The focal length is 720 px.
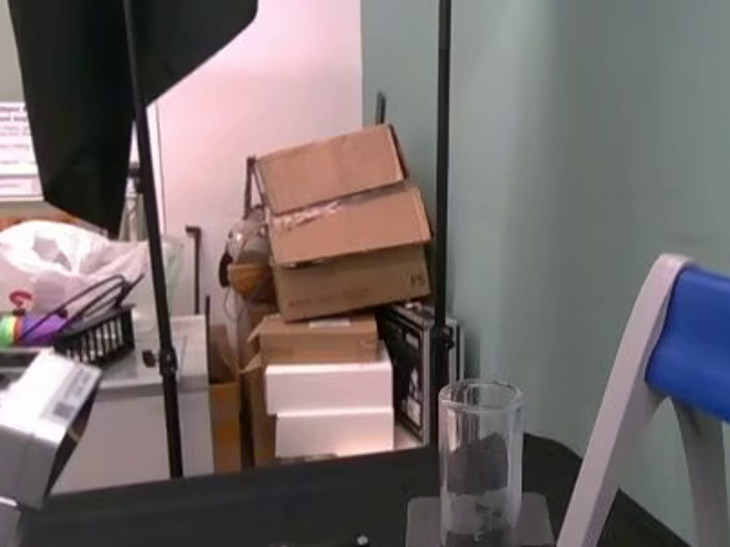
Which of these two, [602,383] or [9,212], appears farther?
[9,212]

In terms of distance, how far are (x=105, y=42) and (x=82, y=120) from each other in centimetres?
12.6

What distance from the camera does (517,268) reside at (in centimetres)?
149.6

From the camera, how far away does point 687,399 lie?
0.363 metres

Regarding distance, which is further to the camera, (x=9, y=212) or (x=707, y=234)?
(x=9, y=212)

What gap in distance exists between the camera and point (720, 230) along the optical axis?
35.26 inches

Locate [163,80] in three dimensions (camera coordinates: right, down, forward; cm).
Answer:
(-32.0, -31.0, 117.5)

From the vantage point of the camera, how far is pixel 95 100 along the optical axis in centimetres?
109.1

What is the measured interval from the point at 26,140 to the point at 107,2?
174.4cm

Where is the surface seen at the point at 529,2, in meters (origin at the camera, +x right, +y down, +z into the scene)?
(0.322, -0.529, 1.360)

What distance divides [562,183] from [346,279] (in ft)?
2.435

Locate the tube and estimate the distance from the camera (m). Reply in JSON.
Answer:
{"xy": [479, 500], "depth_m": 0.149}

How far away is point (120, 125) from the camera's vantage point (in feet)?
3.785

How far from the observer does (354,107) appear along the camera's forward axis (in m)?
2.692

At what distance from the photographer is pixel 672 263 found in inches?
15.28

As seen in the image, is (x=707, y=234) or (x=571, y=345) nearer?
(x=707, y=234)

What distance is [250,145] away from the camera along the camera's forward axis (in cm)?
265.3

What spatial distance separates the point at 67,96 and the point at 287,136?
1641 mm
